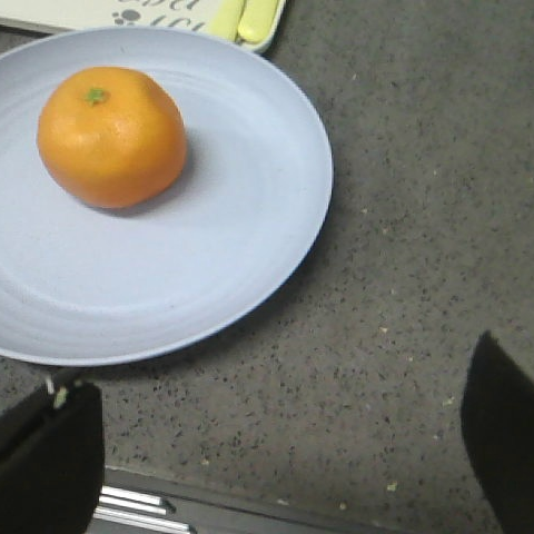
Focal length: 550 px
sideways and vertical correction to aim the gripper at the orange at <111, 136>?
a. 3.1 in to the left, then 1.3 in up b. 3.1 in to the left, then 1.3 in down c. 3.1 in to the right, then 1.3 in up d. 3.1 in to the right, then 1.3 in down
a. 3.1 in to the left, then 1.3 in up
How far off is the plate at <227, 245> from the hand's fingertips?
a. 2.2 in b. 12.5 in c. 3.9 in d. 7.0 in
d. 7.0 in
Find the depth of the orange at <111, 136>.
a. 4.6 in b. 48.8 in c. 22.3 in d. 10.2 in
d. 10.2 in
